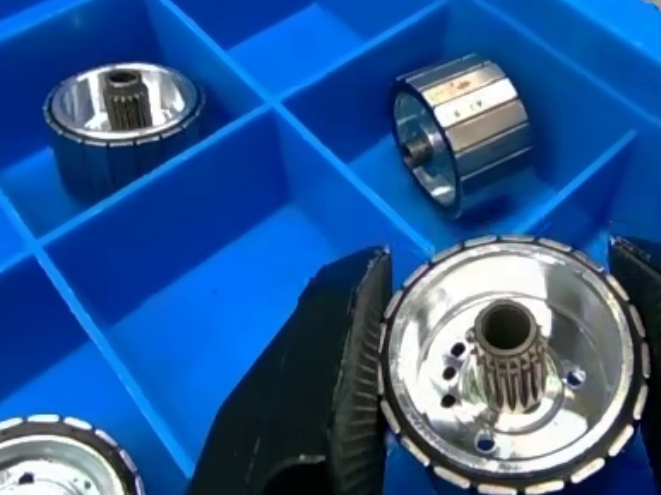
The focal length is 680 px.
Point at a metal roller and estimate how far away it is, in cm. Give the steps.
Location: (459, 112)
Edges: (441, 66), (487, 204)
Apparent span = √((487 - 441)² + (204 - 66)²) = 145 px
Actual span ≈ 3.3 cm
Distance = focal length · actual span / apparent span = 680 · 3.3 / 145 = 15.5 cm
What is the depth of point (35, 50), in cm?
15.6
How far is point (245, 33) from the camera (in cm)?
19.7
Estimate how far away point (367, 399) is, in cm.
8.4
